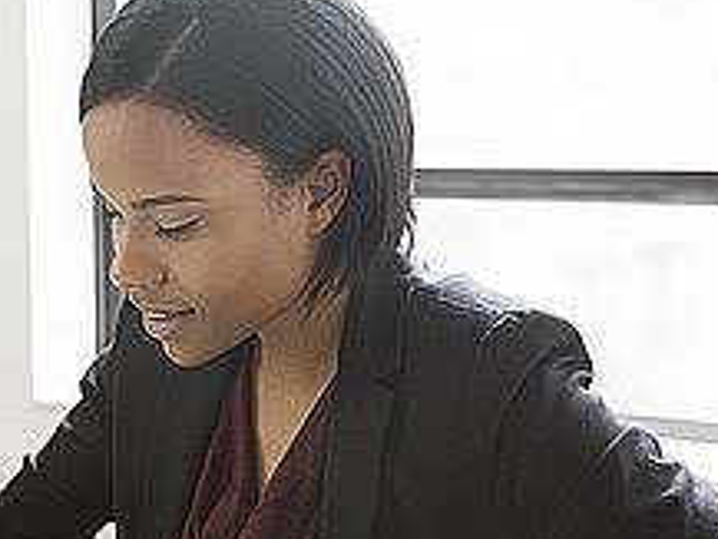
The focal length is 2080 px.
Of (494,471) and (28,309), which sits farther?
(28,309)

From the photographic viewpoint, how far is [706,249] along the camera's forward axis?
2.74 meters

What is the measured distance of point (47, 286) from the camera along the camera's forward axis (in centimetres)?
312

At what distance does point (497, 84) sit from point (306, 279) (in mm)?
1360

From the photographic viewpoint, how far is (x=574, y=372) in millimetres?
1531

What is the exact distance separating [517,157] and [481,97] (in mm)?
99

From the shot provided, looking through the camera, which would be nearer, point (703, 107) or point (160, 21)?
point (160, 21)

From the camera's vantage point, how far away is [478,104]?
2908 mm

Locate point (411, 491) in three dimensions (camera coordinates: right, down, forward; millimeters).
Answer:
(38, 162, 1525)

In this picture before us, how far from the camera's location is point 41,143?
3.12m

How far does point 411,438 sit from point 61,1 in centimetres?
178

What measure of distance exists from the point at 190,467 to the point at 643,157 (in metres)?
1.28

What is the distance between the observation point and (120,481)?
1694mm

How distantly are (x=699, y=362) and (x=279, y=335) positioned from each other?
1202 mm

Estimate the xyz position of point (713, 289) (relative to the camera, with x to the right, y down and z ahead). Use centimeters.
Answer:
(45, 3, 273)

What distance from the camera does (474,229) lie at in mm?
2939

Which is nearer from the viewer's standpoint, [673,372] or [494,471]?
[494,471]

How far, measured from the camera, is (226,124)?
1.51 meters

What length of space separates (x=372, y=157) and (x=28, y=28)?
1.61 meters

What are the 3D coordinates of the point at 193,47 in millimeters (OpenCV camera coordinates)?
(-121, -162, 1522)

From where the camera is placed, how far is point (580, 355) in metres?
1.54
